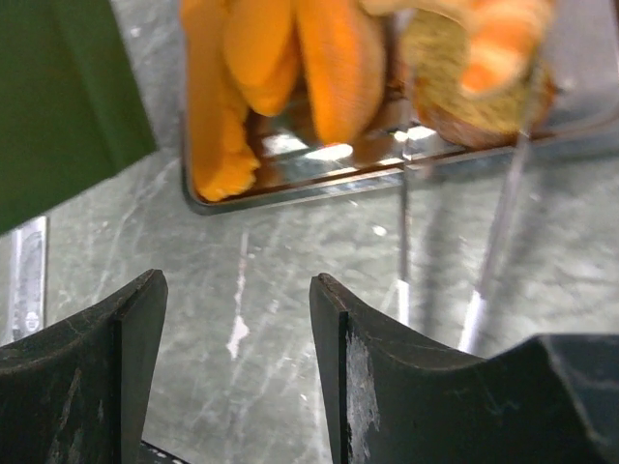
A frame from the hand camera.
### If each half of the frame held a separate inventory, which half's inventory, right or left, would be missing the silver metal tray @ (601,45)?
Left.

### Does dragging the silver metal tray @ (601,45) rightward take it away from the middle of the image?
Yes.

